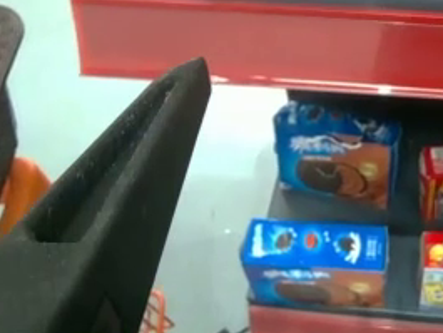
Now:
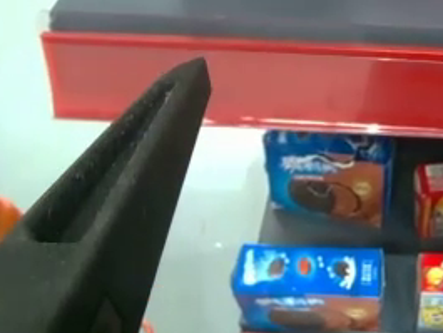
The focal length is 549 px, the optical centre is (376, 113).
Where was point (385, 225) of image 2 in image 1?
[390, 205]
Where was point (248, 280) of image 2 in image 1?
[256, 252]
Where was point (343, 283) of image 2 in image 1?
[348, 257]
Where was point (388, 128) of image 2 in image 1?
[399, 88]
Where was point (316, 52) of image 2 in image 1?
[326, 15]
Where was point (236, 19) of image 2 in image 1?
out of view
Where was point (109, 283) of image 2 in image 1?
on the gripper
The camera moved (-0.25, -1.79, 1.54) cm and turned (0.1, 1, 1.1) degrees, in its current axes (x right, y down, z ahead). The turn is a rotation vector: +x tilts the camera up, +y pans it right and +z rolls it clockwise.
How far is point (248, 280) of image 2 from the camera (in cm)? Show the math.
Match in image 1: (256, 252)
Lens distortion: small
With the camera's turn undone = (256, 252) rotated by (-0.1, -1, -1.1) degrees = (249, 256)
Parallax in y = 256 - 280 = -24 px
Pixels from centre = 256 - 113 = 143 px
Depth = (focal length * move down - pixels from centre * move ahead) / parallax = (549 * (-1.79) - 143 * 1.54) / (-24) = (-982.71 - 220.22) / (-24) = -1202.93 / (-24) = 50.1 cm
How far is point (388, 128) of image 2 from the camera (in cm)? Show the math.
Match in image 1: (399, 88)
Lens distortion: small
With the camera's turn undone = (399, 88) rotated by (-0.1, -1, -1.1) degrees = (389, 89)
Parallax in y = 89 - 128 = -39 px
Pixels from centre = 89 - 113 = -24 px
Depth = (focal length * move down - pixels from centre * move ahead) / parallax = (549 * (-1.79) - (-24) * 1.54) / (-39) = (-982.71 - (-36.96)) / (-39) = -945.75 / (-39) = 24.2 cm
